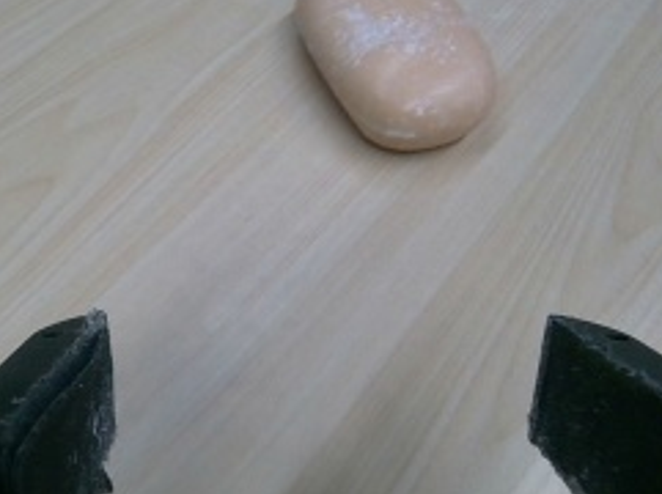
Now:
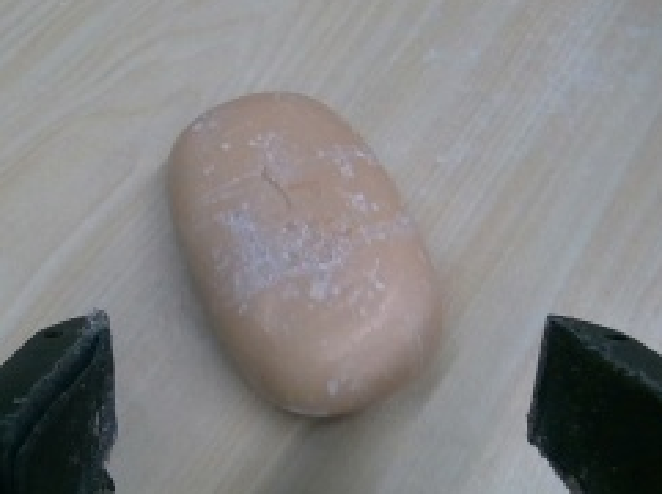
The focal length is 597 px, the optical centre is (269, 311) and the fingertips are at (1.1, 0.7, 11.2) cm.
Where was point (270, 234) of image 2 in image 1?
[375, 20]
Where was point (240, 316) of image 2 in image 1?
[354, 68]
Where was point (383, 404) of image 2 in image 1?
[454, 148]
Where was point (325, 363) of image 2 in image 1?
[415, 92]
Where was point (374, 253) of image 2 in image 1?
[448, 31]
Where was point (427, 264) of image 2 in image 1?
[484, 47]
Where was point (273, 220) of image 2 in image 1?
[377, 13]
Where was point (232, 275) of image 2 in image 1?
[348, 44]
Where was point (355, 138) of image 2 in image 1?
out of view
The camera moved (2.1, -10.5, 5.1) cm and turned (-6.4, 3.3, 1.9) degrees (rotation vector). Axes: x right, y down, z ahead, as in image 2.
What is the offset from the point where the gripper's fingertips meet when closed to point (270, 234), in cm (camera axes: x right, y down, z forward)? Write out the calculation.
Same point in image 1: (375, 20)
Lens distortion: small
With the camera's turn undone = (375, 20) rotated by (6.4, -3.3, -1.9) degrees = (334, -68)
Shift in y = -68 - 234 = -302 px
Pixels from centre = -68 - 311 = -379 px
Depth = (focal length · move down - pixels from centre · move ahead) / shift = (597 · (-10.5) - (-379) · 5.1) / (-302) = (-6268.5 - (-1932.9)) / (-302) = -4335.6 / (-302) = 14.4 cm
Right of the camera = (x - centre x) · depth / focal length = (270 - 269) · 14.4 / 597 = 0.0 cm
Down from the camera = (y - centre y) · depth / focal length = (234 - 311) · 14.4 / 597 = -1.9 cm
Offset = (right, down, depth) - fingertips = (0.0, -1.9, 14.4) - (1.1, 0.7, 11.2) = (-1.1, -2.6, 3.2) cm
Would closing now pinch that exact spot? no
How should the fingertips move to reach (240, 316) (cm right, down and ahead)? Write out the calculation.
Same point in image 1: (354, 68)
Lens distortion: small
With the camera's turn undone = (354, 68) rotated by (6.4, -3.3, -1.9) degrees = (313, -14)
Shift in y = -14 - 316 = -330 px
Pixels from centre = -14 - 311 = -325 px
Depth = (focal length · move down - pixels from centre · move ahead) / shift = (597 · (-10.5) - (-325) · 5.1) / (-330) = (-6268.5 - (-1657.5)) / (-330) = -4611 / (-330) = 14.0 cm
Right of the camera = (x - centre x) · depth / focal length = (240 - 269) · 14.0 / 597 = -0.7 cm
Down from the camera = (y - centre y) · depth / focal length = (316 - 311) · 14.0 / 597 = 0.1 cm
Offset = (right, down, depth) - fingertips = (-0.7, 0.1, 14.0) - (1.1, 0.7, 11.2) = (-1.8, -0.6, 2.8) cm
Would closing now pinch that exact spot? no
